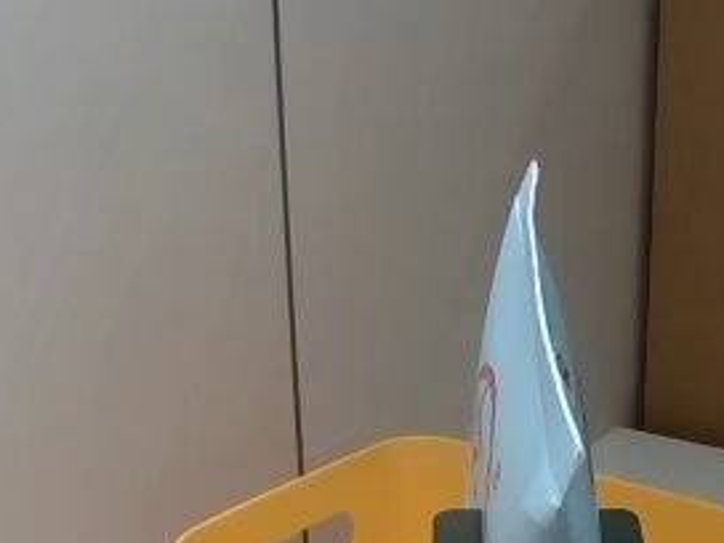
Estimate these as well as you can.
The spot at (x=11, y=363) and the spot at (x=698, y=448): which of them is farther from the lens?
The spot at (x=698, y=448).
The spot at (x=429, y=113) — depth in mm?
680 millimeters.
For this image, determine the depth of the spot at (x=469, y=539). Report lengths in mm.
169 millimeters.
